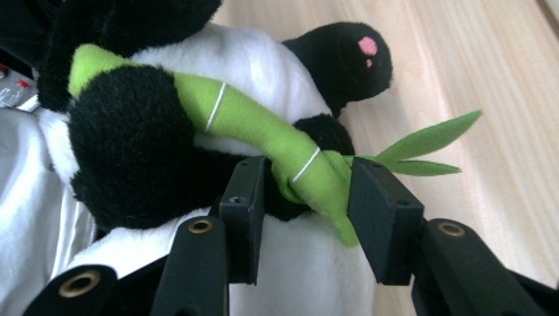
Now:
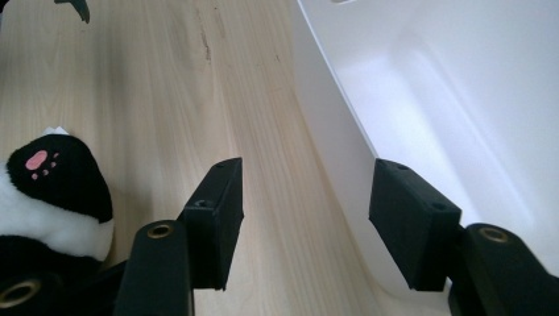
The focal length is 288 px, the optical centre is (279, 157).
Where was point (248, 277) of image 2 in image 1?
hidden
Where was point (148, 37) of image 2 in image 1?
out of view
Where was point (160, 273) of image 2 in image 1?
on the gripper
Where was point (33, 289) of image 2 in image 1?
on the gripper
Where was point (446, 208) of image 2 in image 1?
on the gripper
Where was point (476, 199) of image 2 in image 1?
out of view
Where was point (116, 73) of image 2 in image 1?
out of view
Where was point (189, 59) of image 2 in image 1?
out of view
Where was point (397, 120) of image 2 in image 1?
out of view
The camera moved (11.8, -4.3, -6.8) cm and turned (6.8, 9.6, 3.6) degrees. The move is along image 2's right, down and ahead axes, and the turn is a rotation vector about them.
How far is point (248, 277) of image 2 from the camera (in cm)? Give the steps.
In image 1: hidden, so can't triangulate
Estimated depth ~ 25.5 cm
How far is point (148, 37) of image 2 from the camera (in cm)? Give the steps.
In image 1: out of view, so can't triangulate
Estimated depth ~ 37.1 cm
